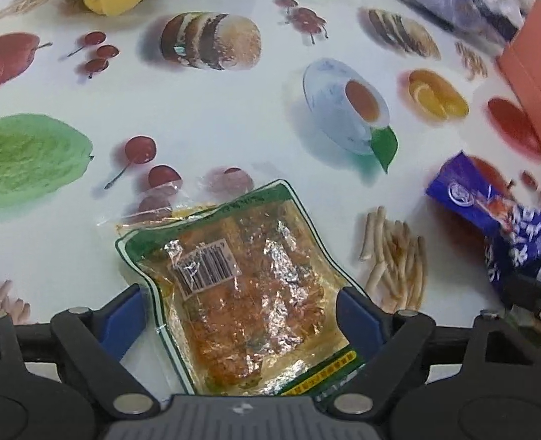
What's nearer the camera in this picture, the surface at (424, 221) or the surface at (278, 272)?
The surface at (278, 272)
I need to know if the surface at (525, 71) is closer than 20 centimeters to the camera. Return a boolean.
False
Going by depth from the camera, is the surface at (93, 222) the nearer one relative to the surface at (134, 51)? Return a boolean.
True
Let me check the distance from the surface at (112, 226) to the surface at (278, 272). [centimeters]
8.1 centimeters
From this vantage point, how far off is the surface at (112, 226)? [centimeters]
16.6 centimeters
